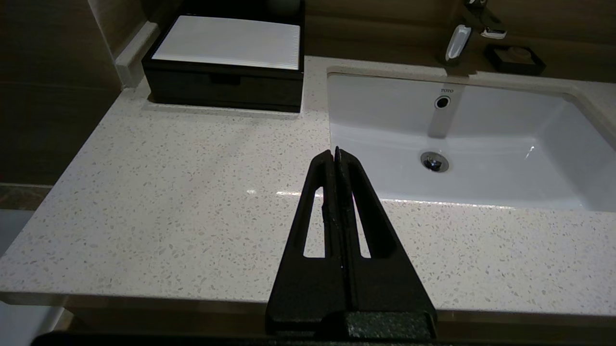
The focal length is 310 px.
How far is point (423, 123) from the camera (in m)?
0.66
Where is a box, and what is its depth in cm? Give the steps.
Pixel: (225, 72)
Opposite edges: (147, 53), (304, 56)
Apparent size = sqrt((304 - 147)^2 + (56 - 53)^2) = 157 px
Actual size ≈ 21.5 cm
Depth = focal length * actual size / apparent size = 310 * 21.5 / 157 = 42.5 cm
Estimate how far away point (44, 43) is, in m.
0.42
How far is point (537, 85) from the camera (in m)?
0.60
